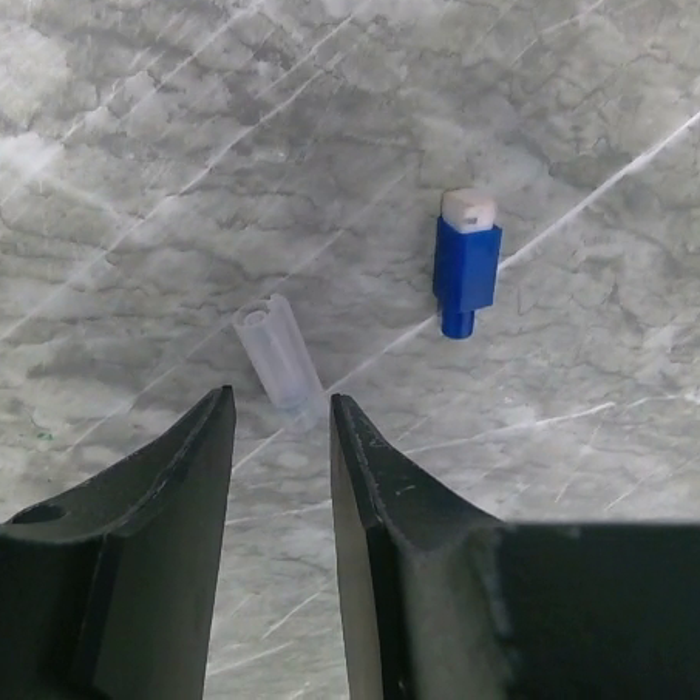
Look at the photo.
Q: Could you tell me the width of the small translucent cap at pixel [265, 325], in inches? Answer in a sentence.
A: A gripper closing on the small translucent cap at pixel [265, 325] needs an opening of about 0.6 in.
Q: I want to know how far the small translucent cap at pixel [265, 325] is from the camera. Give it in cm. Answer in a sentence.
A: The z-distance from the camera to the small translucent cap at pixel [265, 325] is 15.8 cm.
